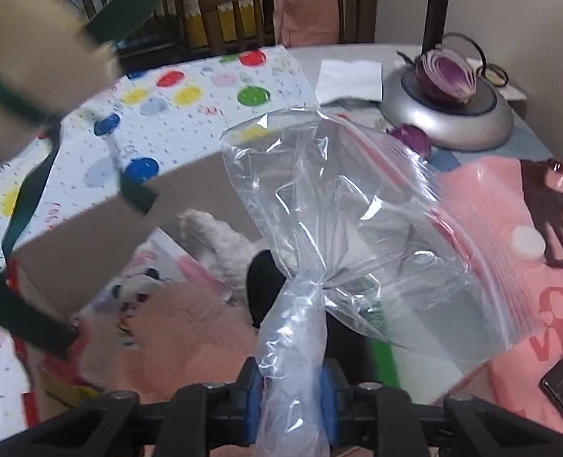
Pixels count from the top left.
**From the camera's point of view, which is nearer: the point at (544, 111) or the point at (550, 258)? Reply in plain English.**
Should be the point at (550, 258).

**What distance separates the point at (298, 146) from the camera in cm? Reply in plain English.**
That's 19.6 cm.

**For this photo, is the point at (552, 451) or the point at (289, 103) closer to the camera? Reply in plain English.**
The point at (552, 451), by the look of it.

